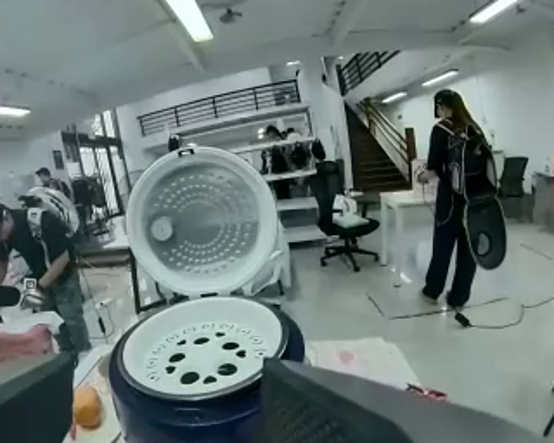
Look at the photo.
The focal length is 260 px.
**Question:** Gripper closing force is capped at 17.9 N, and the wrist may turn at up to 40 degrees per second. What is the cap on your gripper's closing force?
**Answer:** 17.9 N

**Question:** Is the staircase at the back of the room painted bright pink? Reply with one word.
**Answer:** No

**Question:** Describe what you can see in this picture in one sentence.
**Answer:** An open rice cooker with a white perforated tray inside sits in front of two dark gripper fingers, in a bright workshop with people, desks, an office chair and a staircase behind.

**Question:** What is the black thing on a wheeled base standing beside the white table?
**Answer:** It is an office chair.

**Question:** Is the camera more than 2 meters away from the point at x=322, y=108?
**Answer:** yes

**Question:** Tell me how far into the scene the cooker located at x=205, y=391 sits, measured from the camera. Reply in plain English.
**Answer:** The estimated depth of the cooker located at x=205, y=391 from the camera is 0.23 meters.

